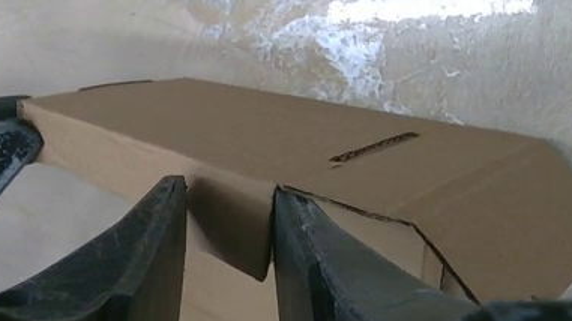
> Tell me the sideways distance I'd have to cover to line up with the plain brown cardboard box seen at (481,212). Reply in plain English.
The lateral offset of the plain brown cardboard box from the gripper fingertips is 5.6 centimetres right.
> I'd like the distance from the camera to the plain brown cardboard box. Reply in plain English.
In this image, the depth of the plain brown cardboard box is roughly 12.8 centimetres.
